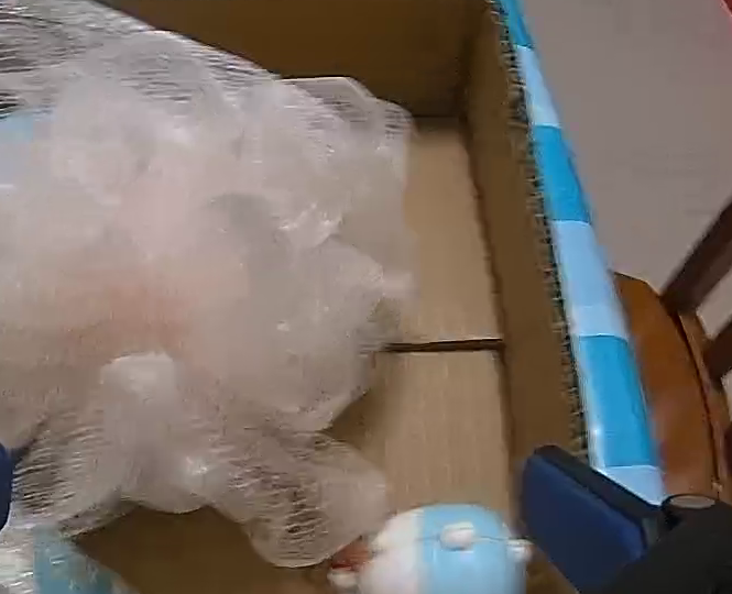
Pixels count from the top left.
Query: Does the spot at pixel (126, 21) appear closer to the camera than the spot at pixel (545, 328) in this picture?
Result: yes
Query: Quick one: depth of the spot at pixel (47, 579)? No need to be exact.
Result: around 201 millimeters
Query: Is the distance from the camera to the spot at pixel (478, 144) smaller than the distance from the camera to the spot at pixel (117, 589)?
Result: no
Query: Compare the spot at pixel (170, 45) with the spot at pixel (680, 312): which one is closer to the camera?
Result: the spot at pixel (170, 45)
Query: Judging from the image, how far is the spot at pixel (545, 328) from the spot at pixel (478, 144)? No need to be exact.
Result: around 105 millimeters
